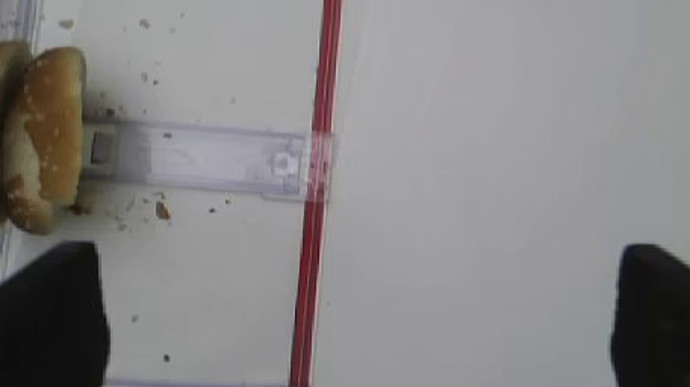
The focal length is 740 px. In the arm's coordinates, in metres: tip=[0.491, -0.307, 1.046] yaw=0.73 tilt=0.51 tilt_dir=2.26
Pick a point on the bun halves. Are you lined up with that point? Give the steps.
Bun halves: at (12, 138)
Going straight down, the gripper lands at: (341, 223)
Error right in the image ≈ -0.142 m
Error up in the image ≈ 0.038 m
Image right, in the arm's axes = (cos(yaw), sin(yaw)) = (cos(0.73), sin(0.73)) = (0.745, 0.667)
Image up, in the arm's axes = (-sin(yaw), cos(yaw)) = (-0.667, 0.745)
Move = error right × image right + error up × image up = -0.142 × (0.745, 0.667) + 0.038 × (-0.667, 0.745) = (-0.131, -0.066) m
New position = tip + move = (0.491, -0.307) + (-0.131, -0.066) = (0.360, -0.373) m
Distance to move = √((-0.131)² + (-0.066)²) = 0.147 m
Lined up (within 0.02 m)? 0.147 ≥ 0.02, so no
